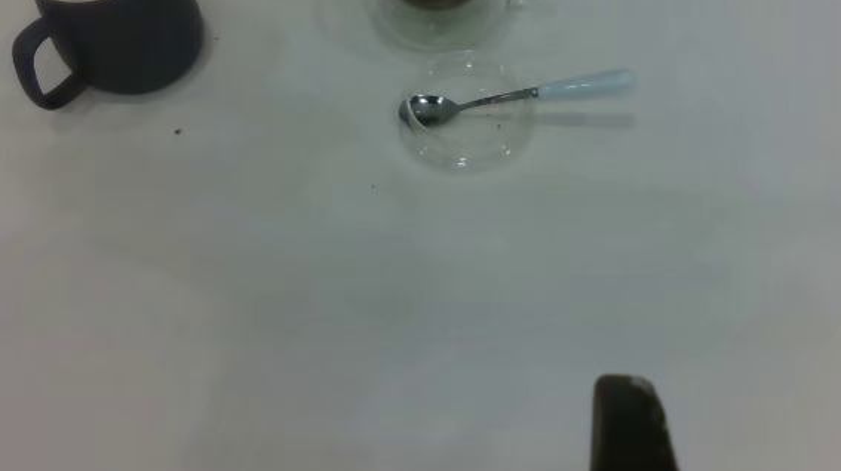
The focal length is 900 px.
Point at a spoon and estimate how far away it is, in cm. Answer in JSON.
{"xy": [433, 110], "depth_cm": 57.5}
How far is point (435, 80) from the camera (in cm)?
59.1
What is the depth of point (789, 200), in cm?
53.6
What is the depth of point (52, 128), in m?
0.578
